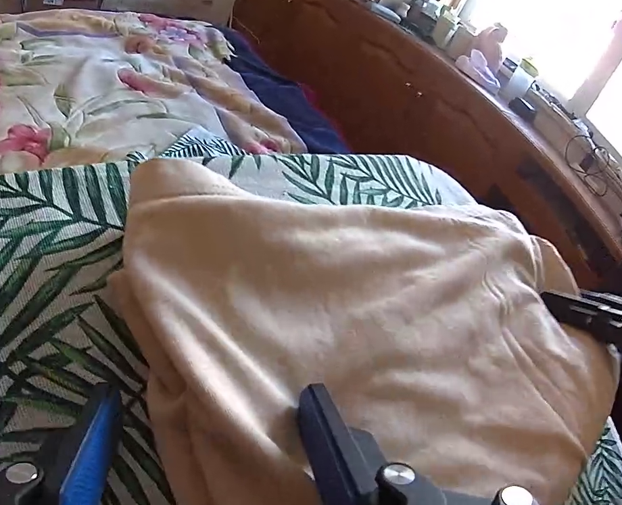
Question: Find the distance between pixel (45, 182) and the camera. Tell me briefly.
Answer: In this image, the depth of pixel (45, 182) is roughly 151mm.

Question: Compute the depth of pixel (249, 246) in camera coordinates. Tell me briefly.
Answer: The camera's distance to pixel (249, 246) comes out to 148mm.

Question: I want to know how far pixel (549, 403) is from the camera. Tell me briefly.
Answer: The camera is separated from pixel (549, 403) by 185mm.

